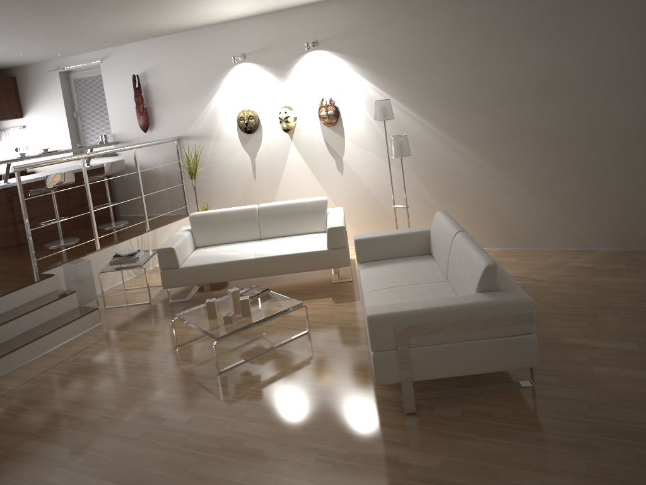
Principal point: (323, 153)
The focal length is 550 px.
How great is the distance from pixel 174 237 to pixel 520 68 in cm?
376

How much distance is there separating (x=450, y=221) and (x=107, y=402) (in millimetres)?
2633

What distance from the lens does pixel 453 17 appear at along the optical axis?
18.0ft

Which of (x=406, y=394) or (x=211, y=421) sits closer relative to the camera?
(x=406, y=394)

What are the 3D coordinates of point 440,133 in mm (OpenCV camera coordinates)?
(1220, -212, 5727)

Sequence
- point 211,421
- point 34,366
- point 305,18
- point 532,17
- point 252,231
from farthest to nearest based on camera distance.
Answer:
point 305,18, point 252,231, point 532,17, point 34,366, point 211,421

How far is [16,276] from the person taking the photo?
5.27 meters

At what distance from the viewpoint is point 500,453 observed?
8.59ft

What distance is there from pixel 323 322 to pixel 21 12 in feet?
11.8

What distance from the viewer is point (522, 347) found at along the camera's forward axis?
296cm

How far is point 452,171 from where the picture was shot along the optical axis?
574 centimetres

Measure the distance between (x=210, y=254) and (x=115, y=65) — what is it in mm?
3530

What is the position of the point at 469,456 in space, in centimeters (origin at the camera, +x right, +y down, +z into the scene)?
(69, 143, 262)

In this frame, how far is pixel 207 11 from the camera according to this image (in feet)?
18.9

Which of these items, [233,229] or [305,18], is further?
[305,18]

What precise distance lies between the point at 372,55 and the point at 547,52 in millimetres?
1742

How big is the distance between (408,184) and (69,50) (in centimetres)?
477

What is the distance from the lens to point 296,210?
5718 millimetres

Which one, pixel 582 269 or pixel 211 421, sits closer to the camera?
pixel 211 421

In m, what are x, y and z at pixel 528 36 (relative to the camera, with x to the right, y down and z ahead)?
(1.95, -1.11, 5.22)

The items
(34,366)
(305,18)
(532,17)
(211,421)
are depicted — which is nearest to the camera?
(211,421)

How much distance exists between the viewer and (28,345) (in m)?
4.38

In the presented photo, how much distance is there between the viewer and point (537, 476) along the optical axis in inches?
95.9
